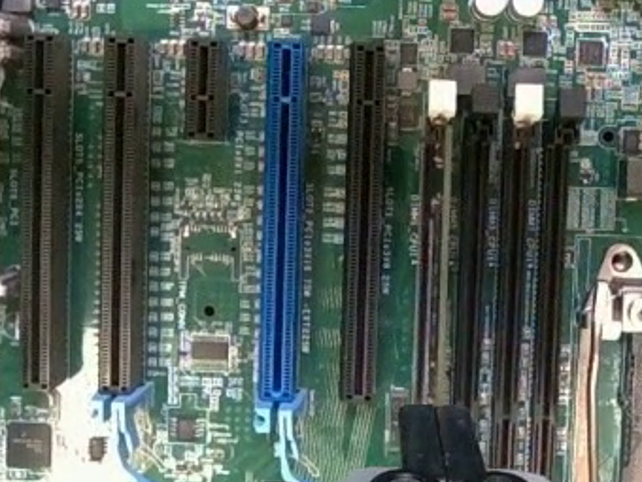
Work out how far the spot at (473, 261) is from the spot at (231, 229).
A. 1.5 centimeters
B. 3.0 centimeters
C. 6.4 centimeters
C.
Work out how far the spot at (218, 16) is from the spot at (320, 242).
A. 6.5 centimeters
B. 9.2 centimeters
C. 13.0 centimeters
A.
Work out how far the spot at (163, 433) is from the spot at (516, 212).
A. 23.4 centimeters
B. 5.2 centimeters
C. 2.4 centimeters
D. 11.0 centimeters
D.
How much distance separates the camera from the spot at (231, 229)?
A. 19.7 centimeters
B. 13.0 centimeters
A.
